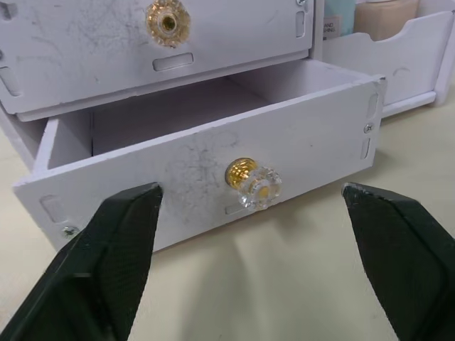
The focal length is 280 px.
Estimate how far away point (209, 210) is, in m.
0.122
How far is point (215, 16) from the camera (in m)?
0.130
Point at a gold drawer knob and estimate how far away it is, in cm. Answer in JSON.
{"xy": [257, 182], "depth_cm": 10.6}
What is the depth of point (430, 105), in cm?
23.0
